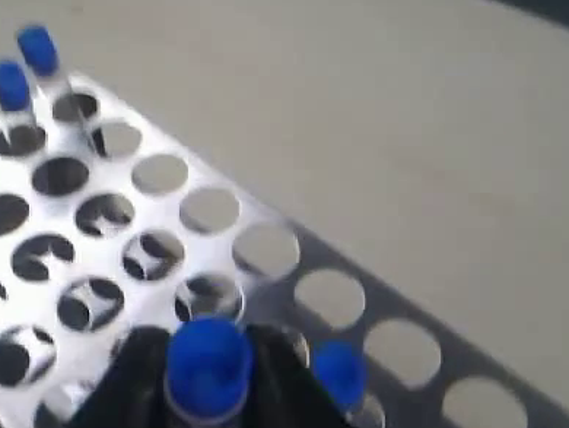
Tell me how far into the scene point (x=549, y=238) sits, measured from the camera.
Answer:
360 millimeters
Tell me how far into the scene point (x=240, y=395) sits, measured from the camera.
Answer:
103 millimeters
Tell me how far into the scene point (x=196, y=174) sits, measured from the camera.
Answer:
257 millimeters
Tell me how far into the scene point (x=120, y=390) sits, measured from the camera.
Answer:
92 millimeters
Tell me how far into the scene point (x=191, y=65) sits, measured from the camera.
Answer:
450 millimeters
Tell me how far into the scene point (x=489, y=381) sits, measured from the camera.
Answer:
207 millimeters
